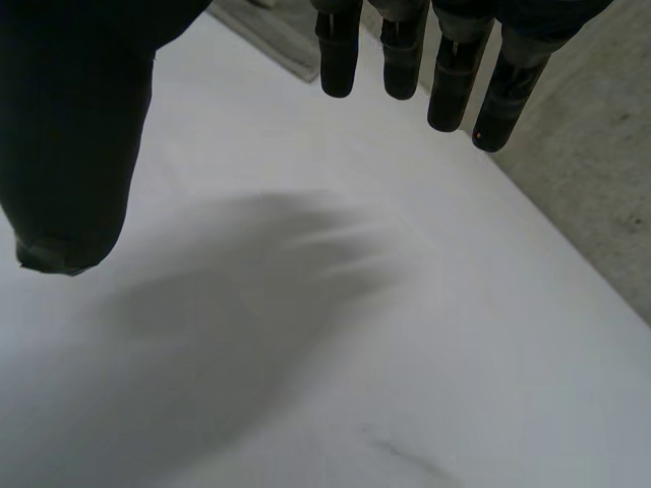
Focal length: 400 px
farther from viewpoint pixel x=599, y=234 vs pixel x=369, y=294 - Pixel x=599, y=234
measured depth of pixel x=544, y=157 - 57.4 cm
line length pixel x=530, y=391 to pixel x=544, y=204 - 40.9 cm
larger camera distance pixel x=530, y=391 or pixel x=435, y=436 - Pixel x=530, y=391
